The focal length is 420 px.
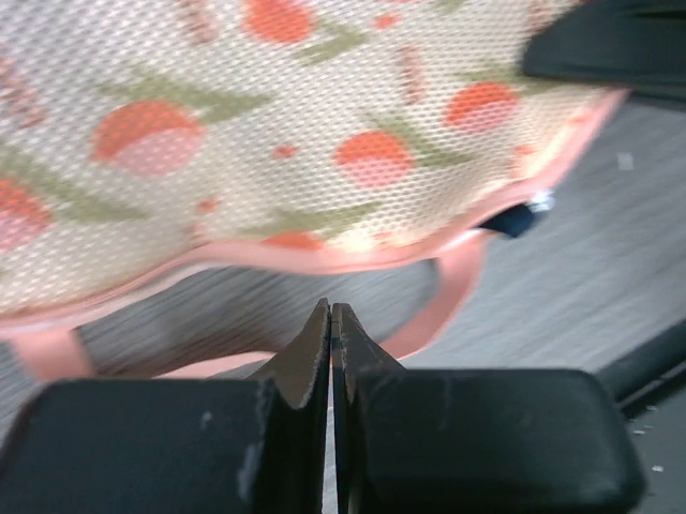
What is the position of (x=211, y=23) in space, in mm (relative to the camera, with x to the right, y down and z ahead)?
(-43, -76, 134)

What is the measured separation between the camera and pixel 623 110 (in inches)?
8.25

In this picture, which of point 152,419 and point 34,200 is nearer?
point 152,419

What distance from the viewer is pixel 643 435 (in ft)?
0.775

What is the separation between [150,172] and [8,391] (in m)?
0.119

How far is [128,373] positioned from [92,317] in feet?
0.106

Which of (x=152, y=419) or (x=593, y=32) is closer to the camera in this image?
(x=152, y=419)

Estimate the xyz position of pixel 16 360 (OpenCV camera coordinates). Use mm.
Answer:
(-136, 42, 172)

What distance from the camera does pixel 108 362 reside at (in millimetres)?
179

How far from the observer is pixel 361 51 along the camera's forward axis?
13.9cm

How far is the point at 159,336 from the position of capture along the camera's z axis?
0.596 feet

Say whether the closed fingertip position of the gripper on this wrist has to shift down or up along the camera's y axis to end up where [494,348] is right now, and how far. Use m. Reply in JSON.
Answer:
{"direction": "down", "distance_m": 0.027}

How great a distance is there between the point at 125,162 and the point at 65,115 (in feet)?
0.071

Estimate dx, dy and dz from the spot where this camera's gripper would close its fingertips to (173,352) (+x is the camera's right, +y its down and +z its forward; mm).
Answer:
(-72, 23, 34)

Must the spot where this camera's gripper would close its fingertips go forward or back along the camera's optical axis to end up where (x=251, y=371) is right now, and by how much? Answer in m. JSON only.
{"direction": "forward", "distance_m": 0.041}

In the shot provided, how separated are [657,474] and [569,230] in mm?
156

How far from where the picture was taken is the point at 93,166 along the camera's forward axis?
0.441ft

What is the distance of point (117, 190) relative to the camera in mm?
138

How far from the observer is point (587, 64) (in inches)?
5.90

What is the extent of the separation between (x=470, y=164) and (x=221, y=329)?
0.407 feet

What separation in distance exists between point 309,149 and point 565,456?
0.123 metres

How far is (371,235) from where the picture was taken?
14.5cm

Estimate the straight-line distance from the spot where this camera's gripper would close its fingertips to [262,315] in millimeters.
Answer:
52

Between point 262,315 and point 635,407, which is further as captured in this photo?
point 635,407

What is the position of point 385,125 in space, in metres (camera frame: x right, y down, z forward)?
(0.014, -0.045, 0.141)

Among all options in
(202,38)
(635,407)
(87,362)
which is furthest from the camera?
(635,407)

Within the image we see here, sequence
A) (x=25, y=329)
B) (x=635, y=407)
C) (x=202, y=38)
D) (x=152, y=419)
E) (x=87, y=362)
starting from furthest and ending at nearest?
(x=635, y=407)
(x=87, y=362)
(x=25, y=329)
(x=202, y=38)
(x=152, y=419)
